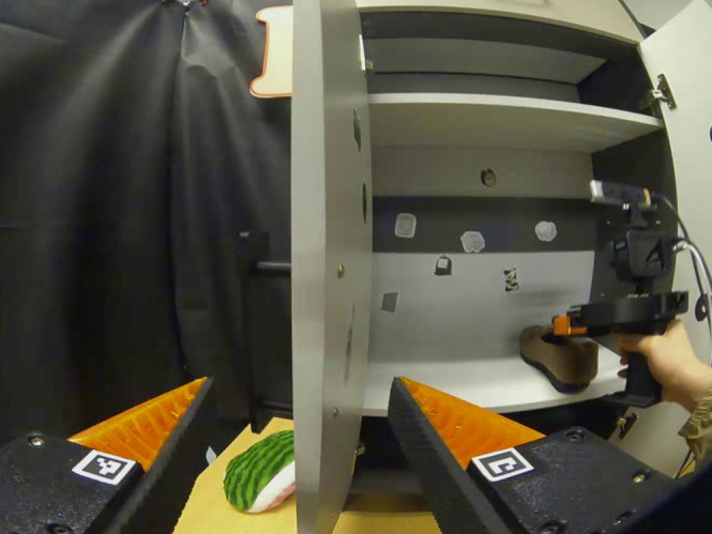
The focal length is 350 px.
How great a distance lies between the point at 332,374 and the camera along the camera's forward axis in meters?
0.167

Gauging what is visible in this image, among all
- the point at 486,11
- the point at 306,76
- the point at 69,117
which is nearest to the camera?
the point at 306,76

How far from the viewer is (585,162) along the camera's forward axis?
0.588 m

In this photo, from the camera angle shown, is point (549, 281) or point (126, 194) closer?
point (126, 194)

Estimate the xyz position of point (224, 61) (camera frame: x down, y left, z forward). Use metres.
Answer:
(-0.523, 0.280, 0.596)

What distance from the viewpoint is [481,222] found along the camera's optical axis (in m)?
0.642

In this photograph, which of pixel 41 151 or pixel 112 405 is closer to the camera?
pixel 41 151

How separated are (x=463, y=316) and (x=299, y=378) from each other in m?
0.586

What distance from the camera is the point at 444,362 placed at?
0.568 m

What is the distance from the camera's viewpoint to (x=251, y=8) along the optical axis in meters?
0.579

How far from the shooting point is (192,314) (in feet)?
2.211

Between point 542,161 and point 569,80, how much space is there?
0.726 ft

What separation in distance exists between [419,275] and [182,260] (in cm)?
48.4

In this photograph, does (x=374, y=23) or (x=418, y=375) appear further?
(x=418, y=375)

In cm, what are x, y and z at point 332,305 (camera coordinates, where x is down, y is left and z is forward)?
(2.0, 1.0, 15.4)

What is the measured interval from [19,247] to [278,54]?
26.66 inches

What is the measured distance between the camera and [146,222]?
1.832ft

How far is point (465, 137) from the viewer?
53.5 cm

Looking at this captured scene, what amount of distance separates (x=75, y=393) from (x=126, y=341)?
0.159 m

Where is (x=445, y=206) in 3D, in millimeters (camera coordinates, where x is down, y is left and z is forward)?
(-131, -178, 644)

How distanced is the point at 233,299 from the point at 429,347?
1.403 ft

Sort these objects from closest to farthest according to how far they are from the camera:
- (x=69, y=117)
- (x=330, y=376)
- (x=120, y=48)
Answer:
(x=330, y=376), (x=69, y=117), (x=120, y=48)

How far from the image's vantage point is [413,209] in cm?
65.3
